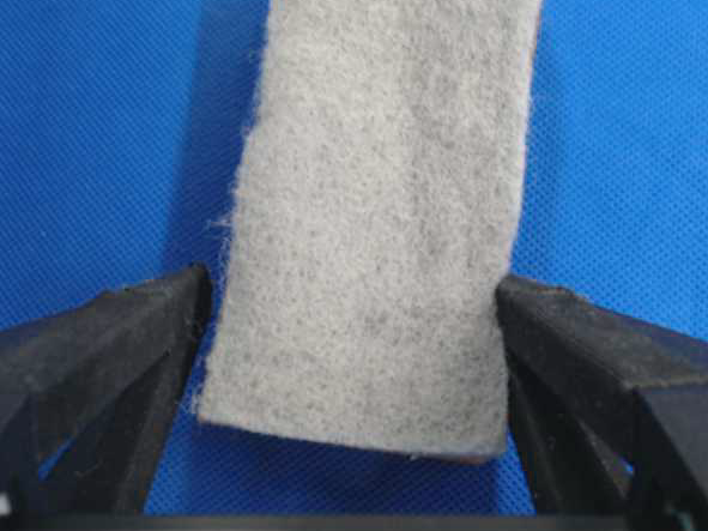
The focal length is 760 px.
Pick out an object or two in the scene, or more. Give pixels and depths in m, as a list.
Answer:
- sponge [381, 200]: 0.123 m

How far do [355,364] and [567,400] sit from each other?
3.2 centimetres

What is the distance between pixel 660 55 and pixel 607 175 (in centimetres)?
2.7

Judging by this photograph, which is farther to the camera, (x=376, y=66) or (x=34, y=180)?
(x=34, y=180)

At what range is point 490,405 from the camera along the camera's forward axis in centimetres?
12.6

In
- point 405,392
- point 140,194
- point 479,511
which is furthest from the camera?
point 140,194

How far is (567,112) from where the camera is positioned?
15.8cm

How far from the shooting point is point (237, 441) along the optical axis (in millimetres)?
159

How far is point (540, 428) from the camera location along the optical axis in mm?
134

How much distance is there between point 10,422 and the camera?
0.089 metres

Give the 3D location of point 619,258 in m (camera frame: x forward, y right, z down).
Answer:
(0.152, 0.052, -0.001)

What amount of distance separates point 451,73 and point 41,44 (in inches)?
4.26

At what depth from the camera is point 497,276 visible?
0.126 metres

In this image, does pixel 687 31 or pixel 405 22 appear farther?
pixel 687 31

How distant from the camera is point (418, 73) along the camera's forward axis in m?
0.124

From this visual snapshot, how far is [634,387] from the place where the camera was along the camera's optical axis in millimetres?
94

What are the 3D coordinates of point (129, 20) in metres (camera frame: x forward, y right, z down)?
(0.176, -0.052, -0.057)

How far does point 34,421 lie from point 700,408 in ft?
0.261
